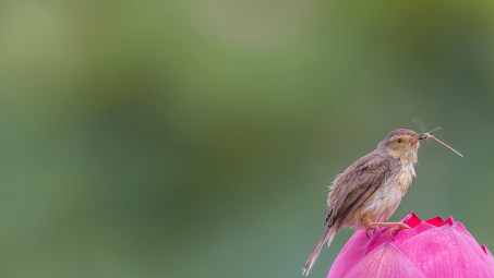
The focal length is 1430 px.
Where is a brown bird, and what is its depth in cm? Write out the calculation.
Pixel: (372, 189)
Opposite edges: (302, 274), (422, 133)
Apparent size = sqrt((422 - 302)^2 + (274 - 133)^2) = 185 px
Actual size: about 12.3 cm
Distance = focal length * actual size / apparent size = 1430 * 12.3 / 185 = 95.1 cm
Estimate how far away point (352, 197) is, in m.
0.922
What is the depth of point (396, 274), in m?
0.730
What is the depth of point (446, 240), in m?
0.749
